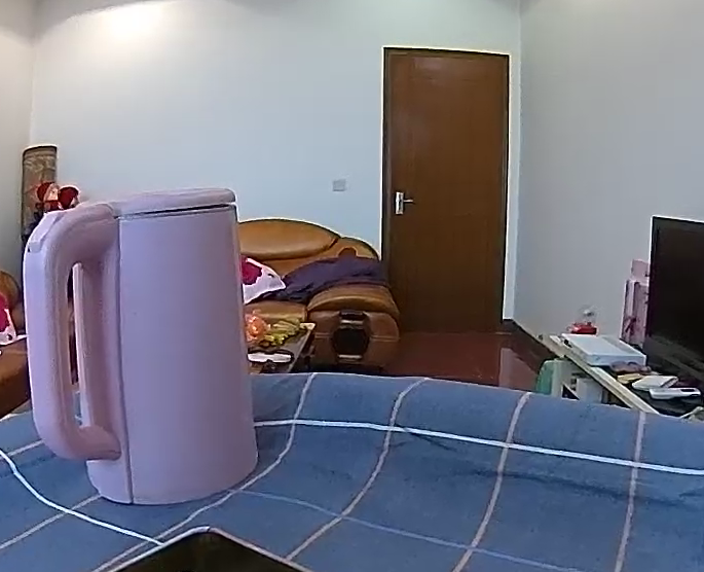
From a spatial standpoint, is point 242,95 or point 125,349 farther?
point 242,95

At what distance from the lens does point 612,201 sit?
9.148 feet

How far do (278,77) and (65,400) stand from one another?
13.808ft

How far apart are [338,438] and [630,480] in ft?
0.718

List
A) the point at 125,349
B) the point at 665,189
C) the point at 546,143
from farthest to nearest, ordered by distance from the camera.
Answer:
the point at 546,143, the point at 665,189, the point at 125,349

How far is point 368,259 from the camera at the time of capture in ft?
12.516

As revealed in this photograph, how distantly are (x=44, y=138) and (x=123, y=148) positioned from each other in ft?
2.180

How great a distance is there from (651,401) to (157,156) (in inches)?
144.21

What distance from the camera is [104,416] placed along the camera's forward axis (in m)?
0.402

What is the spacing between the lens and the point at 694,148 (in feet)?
6.652

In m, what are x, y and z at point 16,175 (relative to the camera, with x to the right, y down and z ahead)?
(-2.398, -0.924, 4.103)

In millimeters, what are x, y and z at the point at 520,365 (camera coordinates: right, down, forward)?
(1002, 455, 3653)

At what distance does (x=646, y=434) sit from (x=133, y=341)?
348 millimetres

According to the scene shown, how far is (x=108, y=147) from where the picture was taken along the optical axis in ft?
13.998

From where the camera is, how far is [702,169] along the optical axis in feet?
6.463

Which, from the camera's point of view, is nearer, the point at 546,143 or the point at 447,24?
the point at 546,143

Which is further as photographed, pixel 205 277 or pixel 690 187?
pixel 690 187

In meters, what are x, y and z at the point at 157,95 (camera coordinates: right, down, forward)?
(-1.365, -1.414, 4.245)

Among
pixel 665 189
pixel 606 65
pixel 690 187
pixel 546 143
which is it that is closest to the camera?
pixel 690 187

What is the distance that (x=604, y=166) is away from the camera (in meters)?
2.854

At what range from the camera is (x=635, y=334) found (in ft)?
7.302

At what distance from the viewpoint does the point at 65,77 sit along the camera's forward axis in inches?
166.01

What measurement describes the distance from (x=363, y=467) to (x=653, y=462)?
8.08 inches
